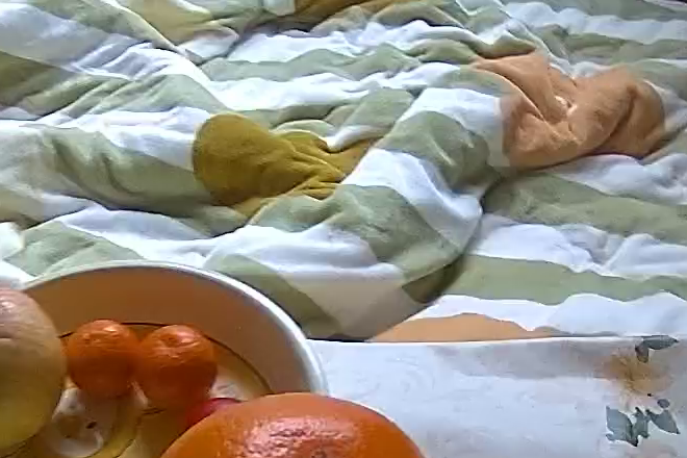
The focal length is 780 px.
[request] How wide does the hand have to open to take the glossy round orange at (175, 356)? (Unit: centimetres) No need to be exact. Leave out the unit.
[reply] 4
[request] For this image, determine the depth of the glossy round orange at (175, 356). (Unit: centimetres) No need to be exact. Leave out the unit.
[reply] 33
